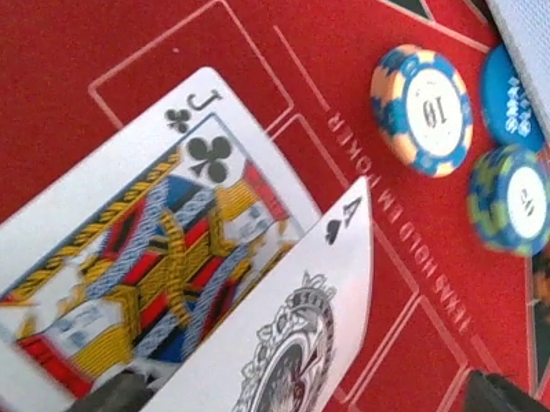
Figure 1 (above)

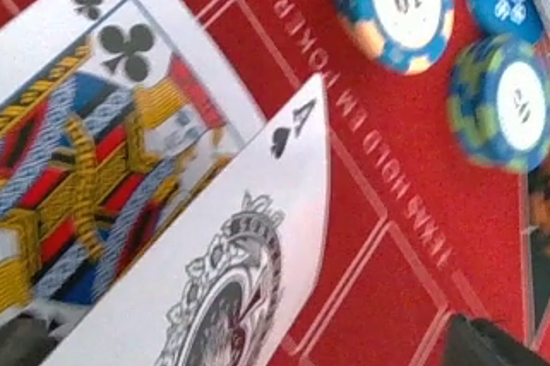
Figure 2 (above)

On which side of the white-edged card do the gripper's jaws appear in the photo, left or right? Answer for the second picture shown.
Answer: right
